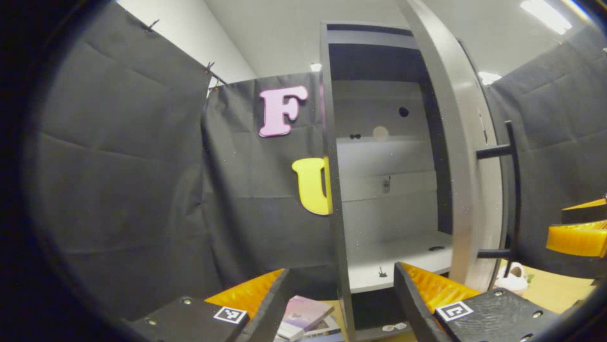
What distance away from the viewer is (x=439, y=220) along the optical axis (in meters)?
0.60

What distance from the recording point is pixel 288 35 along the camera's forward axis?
1892 mm

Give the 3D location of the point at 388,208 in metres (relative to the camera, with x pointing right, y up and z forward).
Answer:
(0.281, -0.147, 0.629)

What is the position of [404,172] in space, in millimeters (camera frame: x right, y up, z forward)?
(345, -8, 637)

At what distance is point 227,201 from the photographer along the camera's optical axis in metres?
0.97

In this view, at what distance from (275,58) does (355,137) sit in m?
2.42

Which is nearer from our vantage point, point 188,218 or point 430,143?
point 430,143

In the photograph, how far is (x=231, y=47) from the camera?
1.92 metres

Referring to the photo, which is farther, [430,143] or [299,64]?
[299,64]

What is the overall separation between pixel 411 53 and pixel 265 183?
873 mm

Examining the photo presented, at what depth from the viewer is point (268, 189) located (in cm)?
99.1

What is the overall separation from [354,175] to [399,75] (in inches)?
17.28

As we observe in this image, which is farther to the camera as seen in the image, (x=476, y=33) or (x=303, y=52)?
(x=303, y=52)

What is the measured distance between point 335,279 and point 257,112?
108.7 cm

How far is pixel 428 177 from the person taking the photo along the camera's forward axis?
2.067 feet

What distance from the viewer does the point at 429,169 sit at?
0.63 meters

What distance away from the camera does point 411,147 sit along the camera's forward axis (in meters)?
0.65
